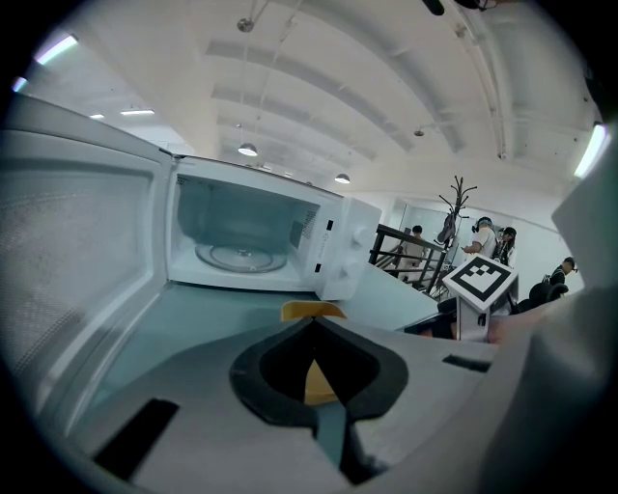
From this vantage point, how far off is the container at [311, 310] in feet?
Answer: 0.9
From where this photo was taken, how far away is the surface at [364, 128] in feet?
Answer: 10.5
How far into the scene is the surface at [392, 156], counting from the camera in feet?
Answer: 12.9
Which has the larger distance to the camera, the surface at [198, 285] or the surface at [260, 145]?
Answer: surface at [260, 145]
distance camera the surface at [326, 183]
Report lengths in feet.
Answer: 18.5
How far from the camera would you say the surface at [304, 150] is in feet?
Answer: 15.5
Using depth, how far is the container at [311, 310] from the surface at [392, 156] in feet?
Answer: 17.7
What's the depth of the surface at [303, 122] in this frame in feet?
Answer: 10.8
